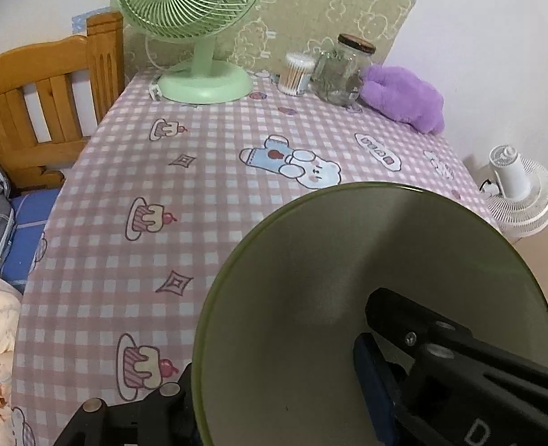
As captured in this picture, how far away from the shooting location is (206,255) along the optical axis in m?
0.251

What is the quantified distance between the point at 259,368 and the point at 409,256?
0.253 ft

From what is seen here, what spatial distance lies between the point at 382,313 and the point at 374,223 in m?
0.038

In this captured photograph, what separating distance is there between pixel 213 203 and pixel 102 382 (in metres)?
0.205

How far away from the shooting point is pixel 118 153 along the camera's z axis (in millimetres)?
310

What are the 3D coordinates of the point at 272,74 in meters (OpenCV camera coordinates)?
(-0.009, -0.325, 0.538)

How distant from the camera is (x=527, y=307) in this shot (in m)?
0.072

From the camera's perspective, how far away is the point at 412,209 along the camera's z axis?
100 mm

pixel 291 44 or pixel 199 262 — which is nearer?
pixel 199 262

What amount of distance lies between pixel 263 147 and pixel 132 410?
34.3 cm

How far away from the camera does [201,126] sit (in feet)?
1.216

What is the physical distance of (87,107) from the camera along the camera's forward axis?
1.675 ft

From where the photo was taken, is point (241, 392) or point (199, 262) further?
point (199, 262)

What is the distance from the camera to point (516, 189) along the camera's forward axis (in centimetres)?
56.2

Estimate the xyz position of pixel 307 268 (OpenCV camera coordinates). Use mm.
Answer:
(12, 17, 102)

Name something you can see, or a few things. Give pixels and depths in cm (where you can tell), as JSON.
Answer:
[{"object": "glass jar", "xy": [345, 69]}, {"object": "green fan", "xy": [189, 17]}, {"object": "purple plush toy", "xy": [406, 96], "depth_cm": 49.6}]

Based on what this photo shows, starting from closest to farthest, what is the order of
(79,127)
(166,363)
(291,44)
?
(166,363), (291,44), (79,127)

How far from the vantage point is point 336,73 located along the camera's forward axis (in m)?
0.453
